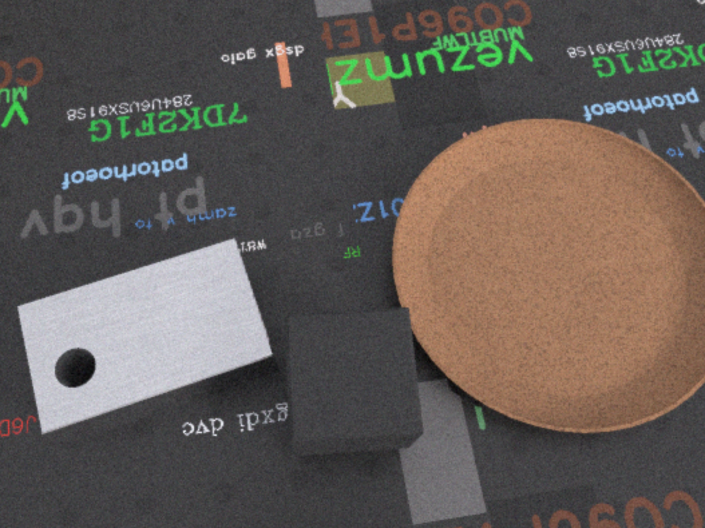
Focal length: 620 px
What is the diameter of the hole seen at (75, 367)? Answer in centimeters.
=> 1.5
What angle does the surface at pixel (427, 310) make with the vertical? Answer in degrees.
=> 69
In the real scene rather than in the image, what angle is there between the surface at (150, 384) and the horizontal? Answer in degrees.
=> 0
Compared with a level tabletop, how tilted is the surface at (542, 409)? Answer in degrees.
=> 25
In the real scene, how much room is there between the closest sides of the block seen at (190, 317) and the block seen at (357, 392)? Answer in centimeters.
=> 0.5
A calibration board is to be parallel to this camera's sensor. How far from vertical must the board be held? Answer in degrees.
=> 66
